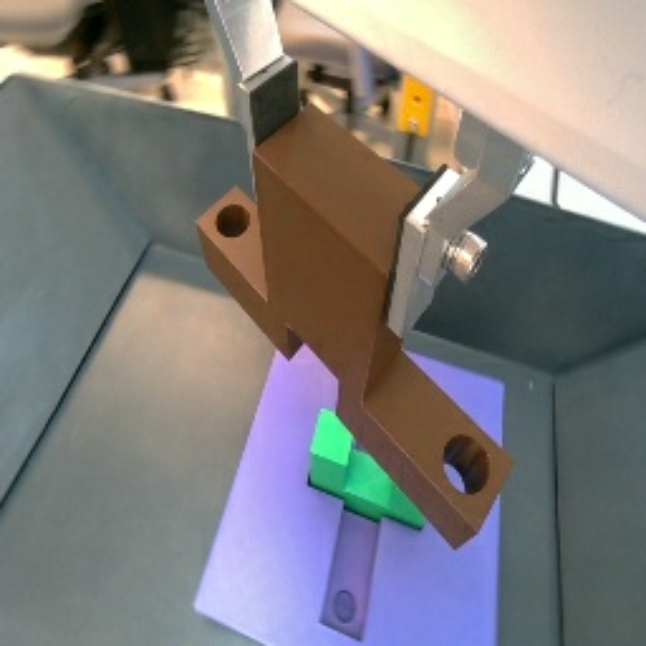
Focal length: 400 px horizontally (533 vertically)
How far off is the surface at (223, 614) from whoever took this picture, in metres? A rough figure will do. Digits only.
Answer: 0.31
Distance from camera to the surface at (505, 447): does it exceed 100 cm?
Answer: nope
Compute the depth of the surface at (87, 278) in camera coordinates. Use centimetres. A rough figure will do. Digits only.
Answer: 47
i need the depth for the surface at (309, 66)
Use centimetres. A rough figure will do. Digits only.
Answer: 133
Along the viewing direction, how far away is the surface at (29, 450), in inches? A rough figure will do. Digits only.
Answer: 16
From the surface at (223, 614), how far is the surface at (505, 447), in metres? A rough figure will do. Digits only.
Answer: 0.31
